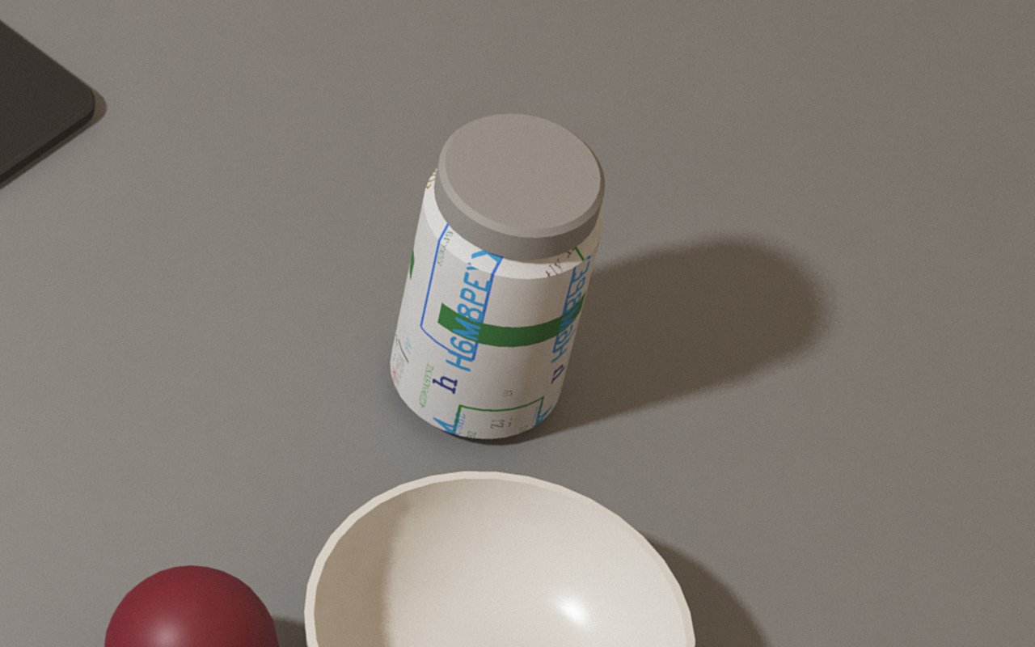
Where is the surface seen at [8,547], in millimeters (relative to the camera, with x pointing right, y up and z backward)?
(-172, -75, -1317)

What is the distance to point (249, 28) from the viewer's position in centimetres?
149.7

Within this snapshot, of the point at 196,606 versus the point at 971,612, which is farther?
the point at 971,612

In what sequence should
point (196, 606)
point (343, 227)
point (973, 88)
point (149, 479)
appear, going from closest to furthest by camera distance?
point (196, 606)
point (149, 479)
point (343, 227)
point (973, 88)

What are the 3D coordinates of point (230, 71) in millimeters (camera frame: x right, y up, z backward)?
(-109, 96, -1480)

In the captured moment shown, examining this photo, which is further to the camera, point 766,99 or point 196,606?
point 766,99

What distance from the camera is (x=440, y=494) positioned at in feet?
4.32

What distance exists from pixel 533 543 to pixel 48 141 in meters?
0.25

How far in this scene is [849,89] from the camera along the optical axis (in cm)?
152.8

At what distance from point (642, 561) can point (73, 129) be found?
289mm

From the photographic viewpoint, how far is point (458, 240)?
4.306 feet

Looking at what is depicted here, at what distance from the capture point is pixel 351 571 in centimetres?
130.3

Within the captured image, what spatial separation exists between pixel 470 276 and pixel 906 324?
211 mm

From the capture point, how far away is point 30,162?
1.43 meters

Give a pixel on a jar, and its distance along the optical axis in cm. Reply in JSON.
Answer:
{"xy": [498, 276], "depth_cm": 130.9}

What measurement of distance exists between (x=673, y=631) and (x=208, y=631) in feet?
0.53

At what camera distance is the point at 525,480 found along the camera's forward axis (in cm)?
131.8

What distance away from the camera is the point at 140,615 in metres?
1.25
